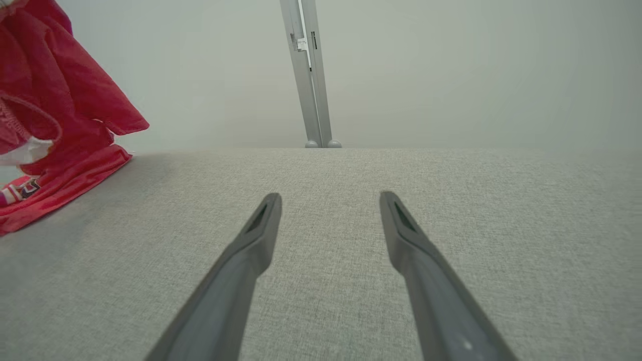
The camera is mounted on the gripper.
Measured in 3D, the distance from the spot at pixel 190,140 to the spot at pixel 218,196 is 25.1 in.
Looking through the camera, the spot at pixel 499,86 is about 19.7 in away.
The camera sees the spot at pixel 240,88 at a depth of 26.3 in.
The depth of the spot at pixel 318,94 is 24.4 in.
